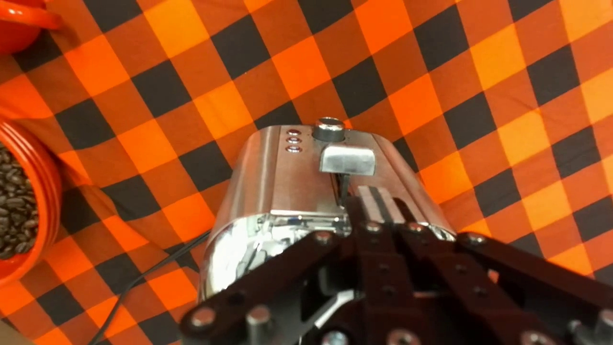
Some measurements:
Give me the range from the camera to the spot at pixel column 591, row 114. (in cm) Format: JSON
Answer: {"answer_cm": 33}
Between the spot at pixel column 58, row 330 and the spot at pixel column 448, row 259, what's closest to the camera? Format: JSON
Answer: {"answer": "spot at pixel column 448, row 259"}
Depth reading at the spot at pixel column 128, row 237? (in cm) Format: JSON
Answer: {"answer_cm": 37}
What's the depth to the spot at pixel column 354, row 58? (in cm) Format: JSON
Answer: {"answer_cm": 32}
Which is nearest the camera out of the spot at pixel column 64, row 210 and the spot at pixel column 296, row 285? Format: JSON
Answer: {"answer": "spot at pixel column 296, row 285"}
